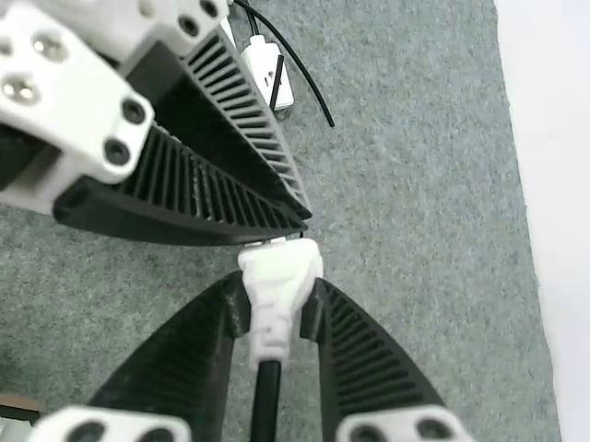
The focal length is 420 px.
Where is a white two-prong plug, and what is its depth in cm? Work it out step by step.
Location: (278, 273)
Edge pixels: (277, 239), (290, 344)
Size in the image = √((290 − 277)² + (344 − 239)²) = 106 px
Actual size ≈ 3.3 cm
Distance from the camera = focal length × actual size ÷ size in the image = 420 × 3.3 ÷ 106 = 13.1 cm
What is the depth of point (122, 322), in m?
0.286
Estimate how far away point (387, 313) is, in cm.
38.6
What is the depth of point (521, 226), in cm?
49.1
